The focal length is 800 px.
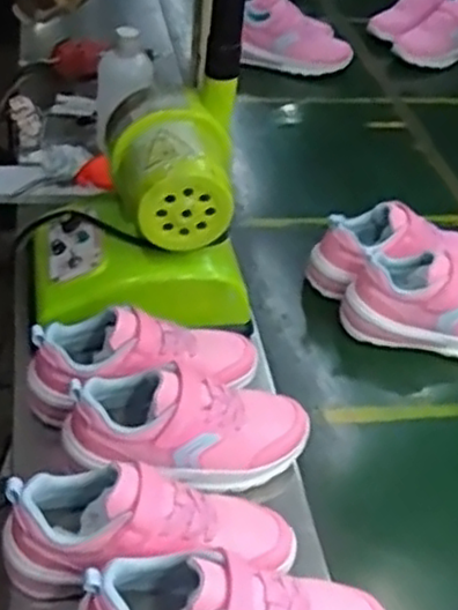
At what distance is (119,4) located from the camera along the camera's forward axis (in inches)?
62.75

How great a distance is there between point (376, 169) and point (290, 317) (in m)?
0.40

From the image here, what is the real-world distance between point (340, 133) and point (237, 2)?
1.844 ft

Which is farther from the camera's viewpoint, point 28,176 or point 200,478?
point 28,176

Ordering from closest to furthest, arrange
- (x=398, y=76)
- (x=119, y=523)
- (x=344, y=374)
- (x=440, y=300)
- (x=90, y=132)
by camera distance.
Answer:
(x=119, y=523), (x=440, y=300), (x=344, y=374), (x=90, y=132), (x=398, y=76)

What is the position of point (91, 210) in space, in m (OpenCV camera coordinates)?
(-0.153, -0.105, 0.885)

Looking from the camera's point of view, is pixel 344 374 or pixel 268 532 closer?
pixel 268 532

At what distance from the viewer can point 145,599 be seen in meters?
0.62

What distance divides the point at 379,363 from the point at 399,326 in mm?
66

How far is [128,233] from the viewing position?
84.8 centimetres

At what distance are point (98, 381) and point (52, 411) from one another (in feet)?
0.21

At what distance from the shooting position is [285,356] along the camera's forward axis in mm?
884

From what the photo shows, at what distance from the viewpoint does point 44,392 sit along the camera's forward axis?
2.408ft

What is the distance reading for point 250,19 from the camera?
139.7cm

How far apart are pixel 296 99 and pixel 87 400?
31.49 inches

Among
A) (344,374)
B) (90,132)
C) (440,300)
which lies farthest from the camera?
(90,132)

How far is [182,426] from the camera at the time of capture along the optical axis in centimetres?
68.3

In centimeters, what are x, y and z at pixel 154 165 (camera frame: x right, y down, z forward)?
(-7.1, -13.3, 75.7)

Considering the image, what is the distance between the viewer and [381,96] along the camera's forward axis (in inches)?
52.92

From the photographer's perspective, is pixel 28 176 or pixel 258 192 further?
pixel 258 192

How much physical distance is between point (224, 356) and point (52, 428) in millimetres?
180

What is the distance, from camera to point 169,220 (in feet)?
2.54

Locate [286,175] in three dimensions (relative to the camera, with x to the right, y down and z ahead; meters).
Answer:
(0.089, -0.203, 1.241)
